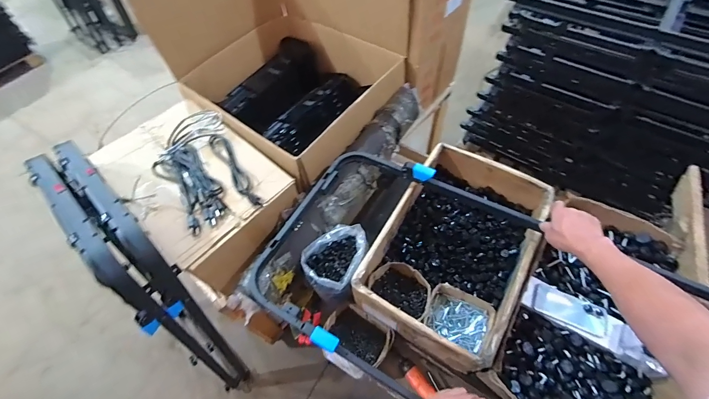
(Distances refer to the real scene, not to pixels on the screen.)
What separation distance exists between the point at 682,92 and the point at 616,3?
677 millimetres

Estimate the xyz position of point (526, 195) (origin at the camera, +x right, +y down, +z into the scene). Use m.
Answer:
(0.507, -0.012, 0.946)

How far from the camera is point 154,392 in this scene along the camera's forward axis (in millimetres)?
1461

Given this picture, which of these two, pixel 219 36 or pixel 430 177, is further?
pixel 219 36

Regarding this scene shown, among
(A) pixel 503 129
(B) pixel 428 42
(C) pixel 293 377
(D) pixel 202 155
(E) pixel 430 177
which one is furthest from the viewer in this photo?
(A) pixel 503 129

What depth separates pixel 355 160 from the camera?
36.77 inches

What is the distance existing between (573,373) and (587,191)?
4.193ft

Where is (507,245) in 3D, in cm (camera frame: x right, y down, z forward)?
(43.7, 13.1, 91.9)

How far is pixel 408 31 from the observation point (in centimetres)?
100.5

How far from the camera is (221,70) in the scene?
1181 millimetres

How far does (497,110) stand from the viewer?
1715 millimetres

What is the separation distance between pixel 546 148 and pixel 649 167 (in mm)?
417

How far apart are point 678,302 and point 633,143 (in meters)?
1.235

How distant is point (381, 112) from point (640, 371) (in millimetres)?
928

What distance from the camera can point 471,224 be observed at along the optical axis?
37.79 inches

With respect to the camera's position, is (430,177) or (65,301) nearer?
(430,177)

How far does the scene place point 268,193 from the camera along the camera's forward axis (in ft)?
2.808

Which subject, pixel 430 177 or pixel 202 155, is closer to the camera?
pixel 430 177

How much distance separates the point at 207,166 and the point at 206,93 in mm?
382

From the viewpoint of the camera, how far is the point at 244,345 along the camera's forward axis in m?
1.468

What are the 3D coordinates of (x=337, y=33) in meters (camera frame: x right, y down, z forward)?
(-0.059, -0.594, 1.150)

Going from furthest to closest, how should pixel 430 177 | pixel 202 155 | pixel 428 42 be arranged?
pixel 428 42 > pixel 202 155 > pixel 430 177

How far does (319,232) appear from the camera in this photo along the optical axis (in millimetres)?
867
